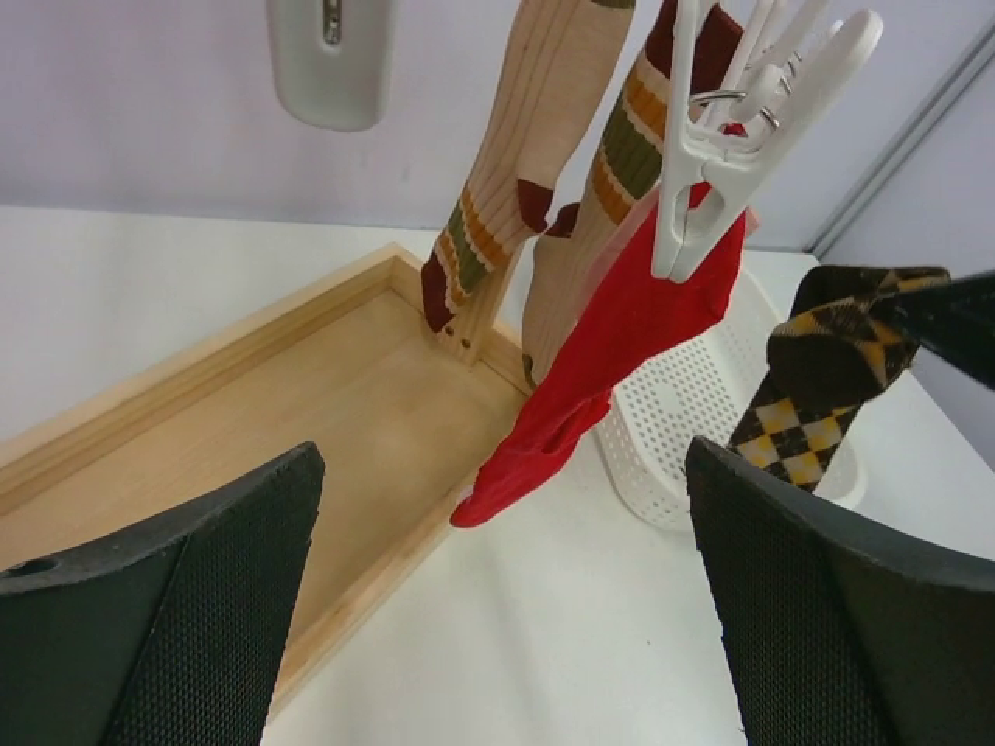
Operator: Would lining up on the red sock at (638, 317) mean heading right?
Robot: Yes
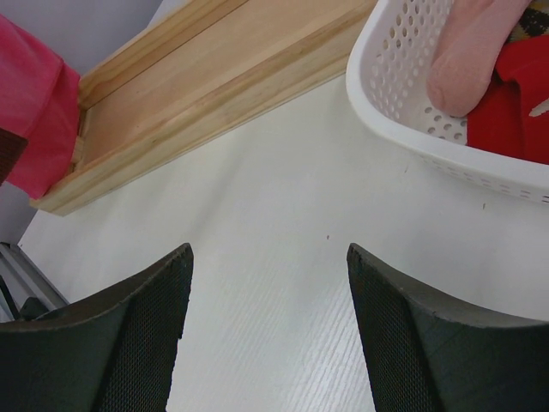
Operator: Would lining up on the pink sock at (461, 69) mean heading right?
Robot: Yes
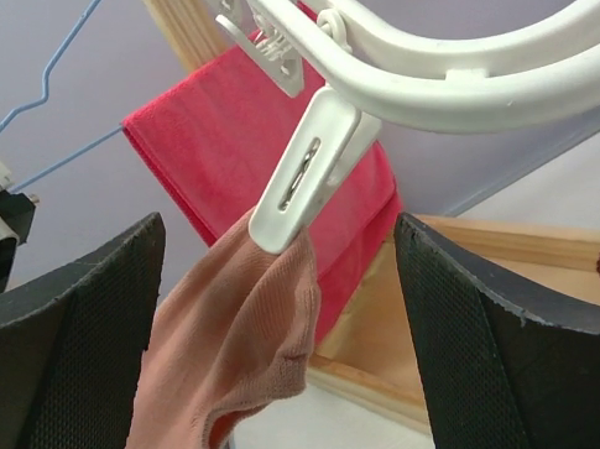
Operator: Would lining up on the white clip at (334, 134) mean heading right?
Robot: Yes
